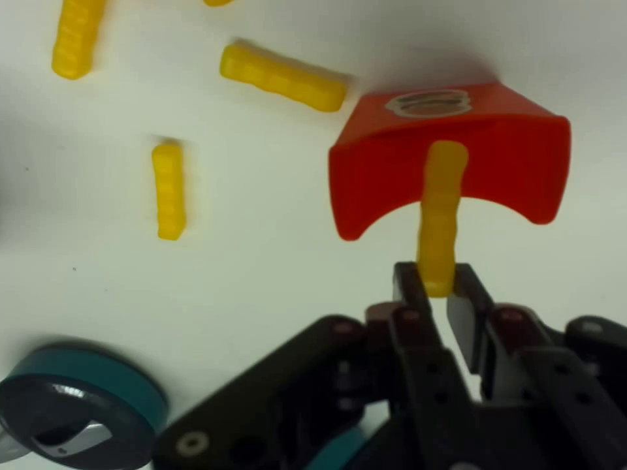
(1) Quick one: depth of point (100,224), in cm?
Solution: 27.4 centimeters.
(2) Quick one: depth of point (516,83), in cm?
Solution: 20.0 centimeters.
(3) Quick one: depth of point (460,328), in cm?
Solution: 15.3 centimeters.
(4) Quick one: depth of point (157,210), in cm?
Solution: 26.3 centimeters.
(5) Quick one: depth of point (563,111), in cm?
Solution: 20.4 centimeters.
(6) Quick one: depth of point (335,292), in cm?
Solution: 28.2 centimeters.
